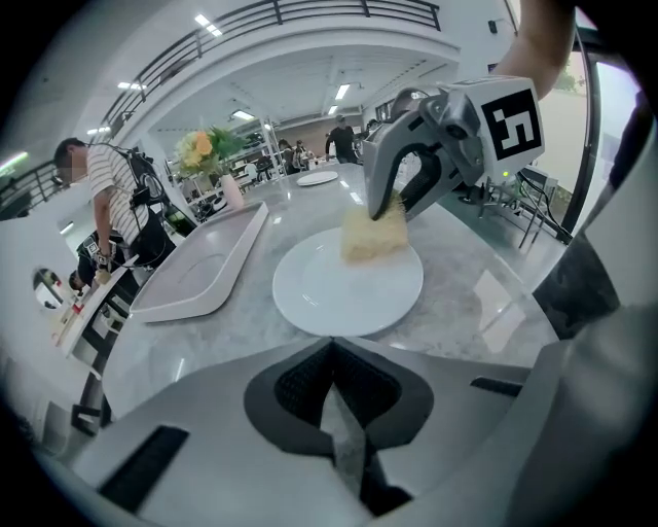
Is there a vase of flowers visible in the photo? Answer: Yes, a vase of flowers is visible on the table.
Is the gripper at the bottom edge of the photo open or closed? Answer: Closed, or nearly so
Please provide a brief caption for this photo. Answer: Two grippers at work over a marbled table
Does the gap between the lens and the sponge located at (372, 237) exceed 6 centimetres? Answer: Yes
How much is the distance from the point at (341, 287) to the plate located at (339, 293) (centimeters)? Answer: 0.8
Report the depth difference of the point at (262, 152) with respect to the point at (314, 314). Use centimeters. Answer: 192.4
